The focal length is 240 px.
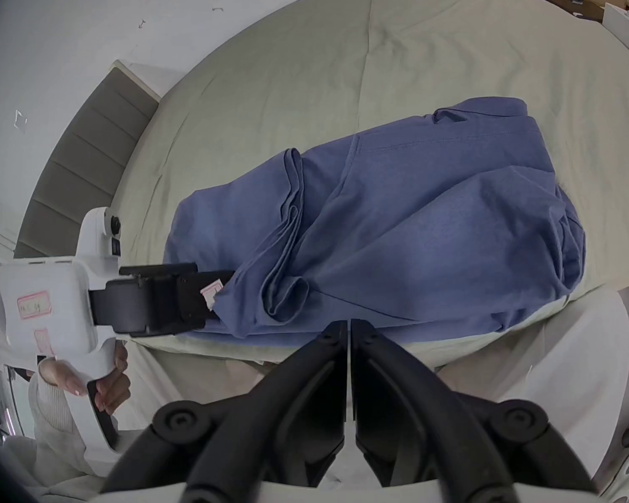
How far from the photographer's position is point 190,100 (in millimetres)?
579

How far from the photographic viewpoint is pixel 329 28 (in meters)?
0.35

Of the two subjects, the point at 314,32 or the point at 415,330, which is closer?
the point at 415,330

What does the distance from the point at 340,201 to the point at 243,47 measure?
765 millimetres

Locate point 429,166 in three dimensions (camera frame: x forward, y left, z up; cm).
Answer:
(15.3, -8.3, 6.2)

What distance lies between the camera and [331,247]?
7.11 inches

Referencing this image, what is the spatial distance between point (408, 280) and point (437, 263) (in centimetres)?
2.1

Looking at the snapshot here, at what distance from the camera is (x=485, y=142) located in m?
0.14

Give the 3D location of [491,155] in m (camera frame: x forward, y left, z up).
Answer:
(0.132, -0.129, 0.069)

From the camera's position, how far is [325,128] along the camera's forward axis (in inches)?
10.04

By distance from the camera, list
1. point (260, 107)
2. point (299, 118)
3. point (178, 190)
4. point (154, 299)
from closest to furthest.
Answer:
point (154, 299), point (299, 118), point (260, 107), point (178, 190)

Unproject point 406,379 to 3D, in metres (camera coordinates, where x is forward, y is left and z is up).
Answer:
(0.062, -0.026, -0.039)

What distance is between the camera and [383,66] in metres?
0.24

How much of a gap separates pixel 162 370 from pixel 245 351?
0.26 meters

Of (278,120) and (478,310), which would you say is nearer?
(478,310)

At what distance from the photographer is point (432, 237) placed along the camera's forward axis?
5.34 inches

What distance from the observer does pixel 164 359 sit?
13.76 inches

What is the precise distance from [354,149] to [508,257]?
0.15 meters

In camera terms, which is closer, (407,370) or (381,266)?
(407,370)

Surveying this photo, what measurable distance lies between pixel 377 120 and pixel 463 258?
0.18m

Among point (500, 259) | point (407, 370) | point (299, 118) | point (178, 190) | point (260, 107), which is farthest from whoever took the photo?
point (178, 190)

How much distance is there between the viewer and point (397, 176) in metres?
0.16

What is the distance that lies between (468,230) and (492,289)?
0.04 meters
